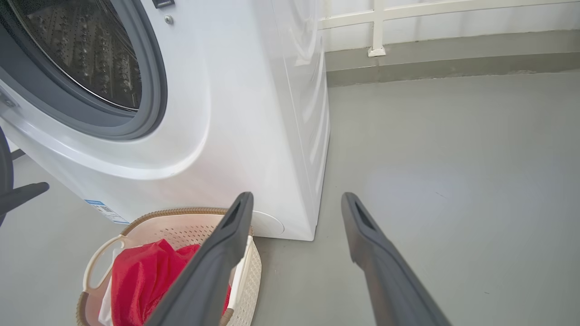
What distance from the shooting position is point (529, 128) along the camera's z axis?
1.909ft

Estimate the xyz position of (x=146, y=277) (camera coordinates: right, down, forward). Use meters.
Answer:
(-0.209, 0.166, 0.320)

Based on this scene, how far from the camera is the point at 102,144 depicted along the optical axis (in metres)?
0.399

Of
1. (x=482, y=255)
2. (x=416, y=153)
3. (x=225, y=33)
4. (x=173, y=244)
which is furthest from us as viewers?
(x=416, y=153)

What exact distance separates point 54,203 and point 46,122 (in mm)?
642

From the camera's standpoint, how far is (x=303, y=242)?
18.93 inches

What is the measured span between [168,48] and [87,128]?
259 millimetres

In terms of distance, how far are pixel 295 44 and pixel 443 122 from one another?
593 millimetres

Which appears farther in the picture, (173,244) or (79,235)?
(79,235)

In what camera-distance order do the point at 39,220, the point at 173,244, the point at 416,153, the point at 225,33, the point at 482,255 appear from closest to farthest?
1. the point at 225,33
2. the point at 482,255
3. the point at 173,244
4. the point at 416,153
5. the point at 39,220

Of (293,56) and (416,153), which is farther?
(416,153)

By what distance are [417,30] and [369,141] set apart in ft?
2.306

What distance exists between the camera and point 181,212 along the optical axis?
1.474 feet

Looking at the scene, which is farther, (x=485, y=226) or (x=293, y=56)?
(x=485, y=226)

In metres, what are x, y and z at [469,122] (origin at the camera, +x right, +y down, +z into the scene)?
(0.539, -0.124, 0.648)

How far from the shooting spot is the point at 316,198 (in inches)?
19.28

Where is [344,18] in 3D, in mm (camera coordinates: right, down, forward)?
(232, -610, 914)

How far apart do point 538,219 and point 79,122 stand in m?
0.866

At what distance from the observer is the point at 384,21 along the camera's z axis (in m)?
0.946

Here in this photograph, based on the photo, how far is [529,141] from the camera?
0.550 meters

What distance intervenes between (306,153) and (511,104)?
75.5 centimetres

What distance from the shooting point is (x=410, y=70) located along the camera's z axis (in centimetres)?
89.0

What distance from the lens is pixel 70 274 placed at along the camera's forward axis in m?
0.552
